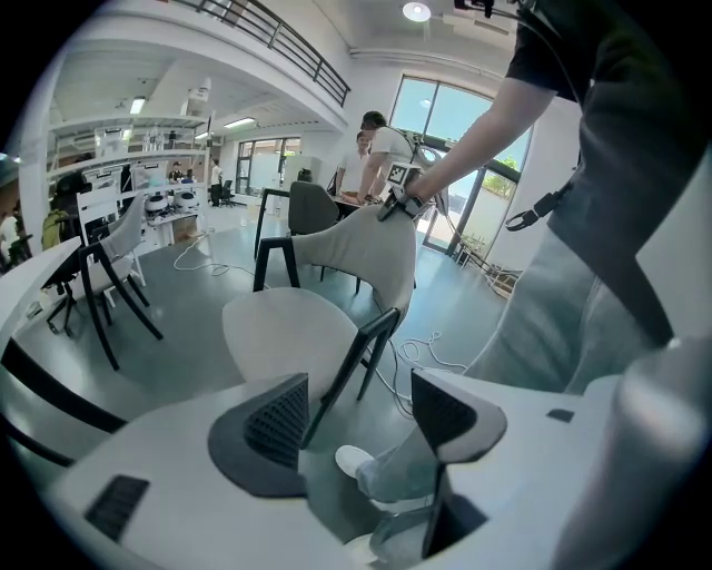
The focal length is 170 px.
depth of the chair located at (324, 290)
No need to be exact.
approximately 1.5 m

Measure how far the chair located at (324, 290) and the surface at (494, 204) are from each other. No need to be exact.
approximately 4.7 m

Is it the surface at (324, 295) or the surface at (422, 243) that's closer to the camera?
the surface at (324, 295)

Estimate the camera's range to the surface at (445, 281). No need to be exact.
approximately 2.6 m

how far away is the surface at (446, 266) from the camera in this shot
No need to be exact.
approximately 3.4 m

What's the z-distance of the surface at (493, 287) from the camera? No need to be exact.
approximately 3.2 m

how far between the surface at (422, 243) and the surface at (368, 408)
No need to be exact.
approximately 4.7 m

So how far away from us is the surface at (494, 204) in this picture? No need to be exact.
approximately 3.3 m

